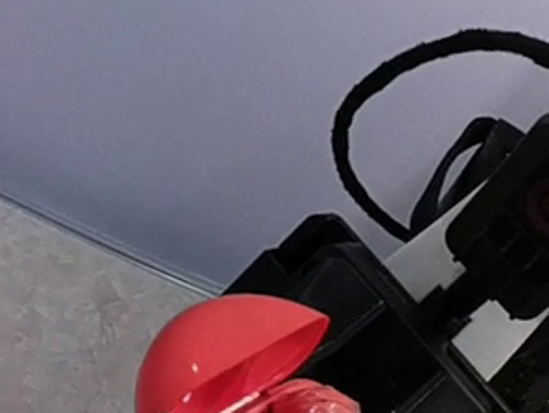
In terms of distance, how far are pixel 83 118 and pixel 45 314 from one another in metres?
0.231

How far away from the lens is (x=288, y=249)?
204 mm

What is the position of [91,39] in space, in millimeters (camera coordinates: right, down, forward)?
(-190, -169, 638)

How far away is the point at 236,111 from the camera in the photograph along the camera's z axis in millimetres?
635

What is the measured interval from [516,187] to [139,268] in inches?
20.97

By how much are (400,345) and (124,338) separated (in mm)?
424

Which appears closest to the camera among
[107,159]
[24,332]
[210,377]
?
[210,377]

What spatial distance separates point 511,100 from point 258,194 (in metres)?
0.268

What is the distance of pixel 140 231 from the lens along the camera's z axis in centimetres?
72.5

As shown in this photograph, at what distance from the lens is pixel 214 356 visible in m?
0.108

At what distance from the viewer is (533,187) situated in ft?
0.491

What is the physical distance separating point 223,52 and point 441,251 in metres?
0.459

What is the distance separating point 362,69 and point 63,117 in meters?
0.330

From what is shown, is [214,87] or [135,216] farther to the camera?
[135,216]

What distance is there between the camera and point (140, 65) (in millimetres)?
638

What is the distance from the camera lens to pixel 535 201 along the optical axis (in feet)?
0.494

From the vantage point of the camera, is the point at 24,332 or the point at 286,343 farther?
the point at 24,332

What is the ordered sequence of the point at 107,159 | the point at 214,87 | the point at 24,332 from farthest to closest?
1. the point at 107,159
2. the point at 214,87
3. the point at 24,332

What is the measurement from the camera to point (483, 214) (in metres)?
0.160

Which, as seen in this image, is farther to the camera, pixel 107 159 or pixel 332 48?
pixel 107 159

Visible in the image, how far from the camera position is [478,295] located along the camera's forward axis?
176 mm

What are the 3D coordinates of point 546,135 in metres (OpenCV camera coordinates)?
(0.064, -0.015, 0.144)

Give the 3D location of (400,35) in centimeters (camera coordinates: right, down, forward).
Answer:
(11.4, -15.2, 56.5)
